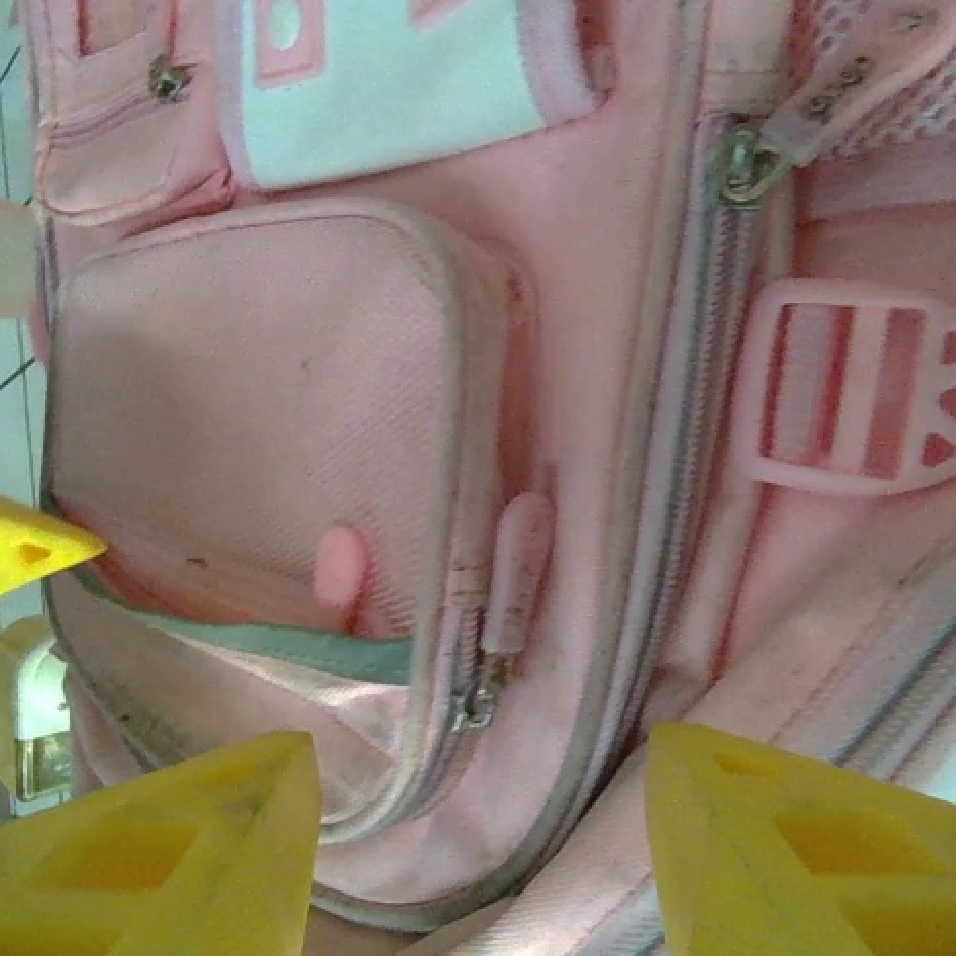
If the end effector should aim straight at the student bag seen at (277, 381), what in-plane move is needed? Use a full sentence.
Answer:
The alignment correction needed for the student bag seen at (277, 381) in the gripper frame is 4.6 cm left and 0.6 cm up.
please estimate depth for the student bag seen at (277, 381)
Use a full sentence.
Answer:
Along the camera's viewing axis, the student bag seen at (277, 381) is 19.3 cm out.
